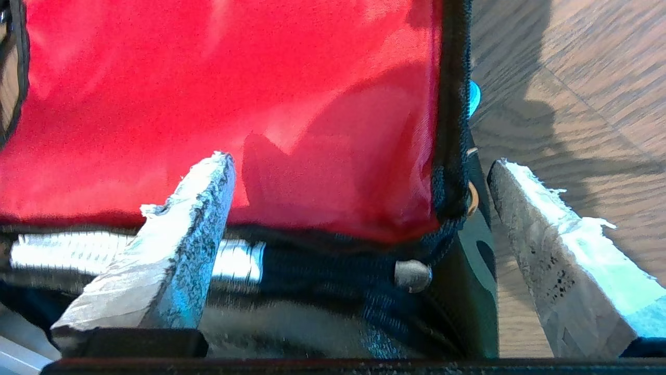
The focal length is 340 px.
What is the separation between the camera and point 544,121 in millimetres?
217

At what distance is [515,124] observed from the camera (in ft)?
0.732

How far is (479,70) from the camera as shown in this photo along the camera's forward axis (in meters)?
0.208

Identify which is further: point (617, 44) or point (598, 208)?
point (598, 208)

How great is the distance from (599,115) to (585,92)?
0.018 meters

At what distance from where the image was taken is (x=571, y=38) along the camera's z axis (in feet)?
0.610

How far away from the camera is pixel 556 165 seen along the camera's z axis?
0.231 meters

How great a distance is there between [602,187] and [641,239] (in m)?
0.059

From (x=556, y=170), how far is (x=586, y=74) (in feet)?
0.218

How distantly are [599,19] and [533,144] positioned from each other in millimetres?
77

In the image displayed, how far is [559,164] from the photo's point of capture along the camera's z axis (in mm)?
231

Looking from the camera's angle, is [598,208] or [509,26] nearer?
[509,26]

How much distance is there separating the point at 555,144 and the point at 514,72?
0.193 ft

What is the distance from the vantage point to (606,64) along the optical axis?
0.189m

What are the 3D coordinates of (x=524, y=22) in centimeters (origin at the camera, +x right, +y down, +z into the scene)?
(10.5, -9.4, 18.8)

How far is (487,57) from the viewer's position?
0.666 feet

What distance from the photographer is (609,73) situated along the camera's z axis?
19.1cm

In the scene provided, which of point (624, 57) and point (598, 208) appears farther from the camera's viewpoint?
point (598, 208)

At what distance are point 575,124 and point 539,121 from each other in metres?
0.021

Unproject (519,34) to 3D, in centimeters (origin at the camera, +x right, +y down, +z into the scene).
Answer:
(10.5, -8.9, 19.2)

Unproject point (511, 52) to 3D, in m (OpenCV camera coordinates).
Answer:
(0.104, -0.081, 0.198)
